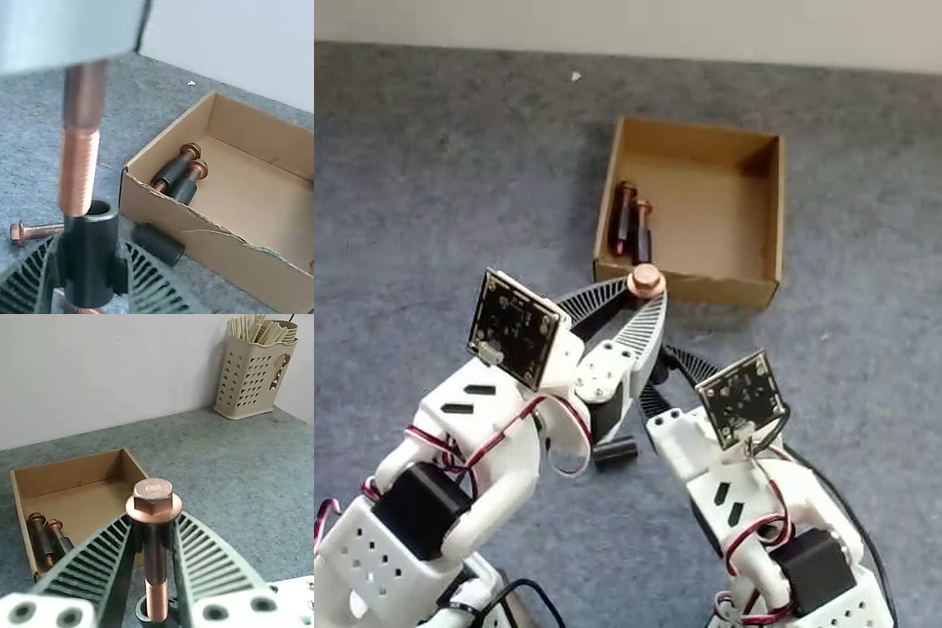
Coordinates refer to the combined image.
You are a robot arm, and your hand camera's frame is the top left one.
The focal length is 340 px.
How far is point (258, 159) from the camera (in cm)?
35.3
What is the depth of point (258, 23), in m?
0.408
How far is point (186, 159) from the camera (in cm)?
32.1
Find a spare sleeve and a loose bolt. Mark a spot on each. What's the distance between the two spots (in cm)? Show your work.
Spare sleeve: pixel (158, 243), depth ~ 25.5 cm
Loose bolt: pixel (35, 230), depth ~ 25.8 cm
Offset in the image plane ~ 9.3 cm
Depth offset = 25.8 - 25.5 = 0.3 cm
Straight-line distance = sqrt(offset in the image plane**2 + depth offset**2) = sqrt(9.3**2 + 0.3**2) = 9.3 cm
